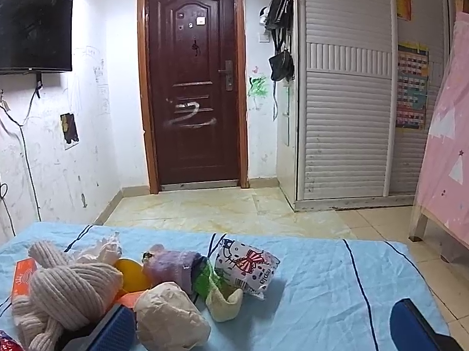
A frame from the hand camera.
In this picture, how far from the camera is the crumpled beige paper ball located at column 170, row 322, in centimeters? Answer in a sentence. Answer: From the lens, the crumpled beige paper ball located at column 170, row 322 is about 20.8 cm away.
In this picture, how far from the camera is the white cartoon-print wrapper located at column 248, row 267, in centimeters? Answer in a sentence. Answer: From the lens, the white cartoon-print wrapper located at column 248, row 267 is about 28.2 cm away.
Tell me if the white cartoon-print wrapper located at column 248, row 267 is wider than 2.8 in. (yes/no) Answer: No
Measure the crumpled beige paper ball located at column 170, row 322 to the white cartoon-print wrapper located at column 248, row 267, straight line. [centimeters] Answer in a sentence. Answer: As the crow flies, the crumpled beige paper ball located at column 170, row 322 to the white cartoon-print wrapper located at column 248, row 267 is 9.7 cm.
